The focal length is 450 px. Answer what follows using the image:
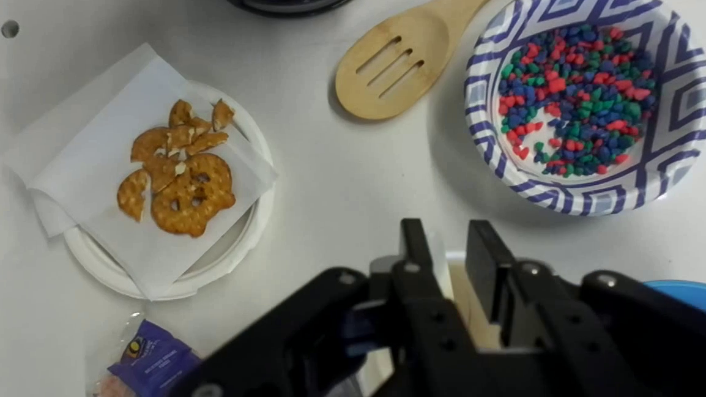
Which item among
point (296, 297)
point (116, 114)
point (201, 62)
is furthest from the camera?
point (201, 62)

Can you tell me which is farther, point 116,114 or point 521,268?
point 116,114

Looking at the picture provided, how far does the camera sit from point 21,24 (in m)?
0.359

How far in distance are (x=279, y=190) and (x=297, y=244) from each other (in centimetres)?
4.1

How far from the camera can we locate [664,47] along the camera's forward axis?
28.4 centimetres

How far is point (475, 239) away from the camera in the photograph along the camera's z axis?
15.6cm

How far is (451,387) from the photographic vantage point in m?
0.075

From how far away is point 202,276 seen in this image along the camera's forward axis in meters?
0.314

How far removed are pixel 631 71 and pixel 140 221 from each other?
1.148 ft

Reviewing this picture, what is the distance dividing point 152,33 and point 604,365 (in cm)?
36.6

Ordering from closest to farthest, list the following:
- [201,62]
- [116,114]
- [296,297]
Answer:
1. [296,297]
2. [116,114]
3. [201,62]

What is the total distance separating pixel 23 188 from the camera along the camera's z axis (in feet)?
1.122

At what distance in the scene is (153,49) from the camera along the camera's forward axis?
1.131ft

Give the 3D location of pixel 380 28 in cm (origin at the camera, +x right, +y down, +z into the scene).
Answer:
(1.9, -12.0, 32.0)

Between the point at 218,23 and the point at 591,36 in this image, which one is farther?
the point at 218,23

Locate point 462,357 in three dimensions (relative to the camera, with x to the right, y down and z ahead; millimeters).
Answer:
(21, 31, 85)

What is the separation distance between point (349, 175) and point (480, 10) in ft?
0.500

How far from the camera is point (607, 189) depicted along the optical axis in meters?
0.278

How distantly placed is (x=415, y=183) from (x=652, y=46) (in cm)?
17.6

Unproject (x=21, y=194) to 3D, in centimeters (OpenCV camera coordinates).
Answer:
(-24.7, -0.3, 34.1)

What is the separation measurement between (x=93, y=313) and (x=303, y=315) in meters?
0.285

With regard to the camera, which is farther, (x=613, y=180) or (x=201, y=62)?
(x=201, y=62)

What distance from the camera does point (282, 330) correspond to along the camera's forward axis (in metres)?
0.101
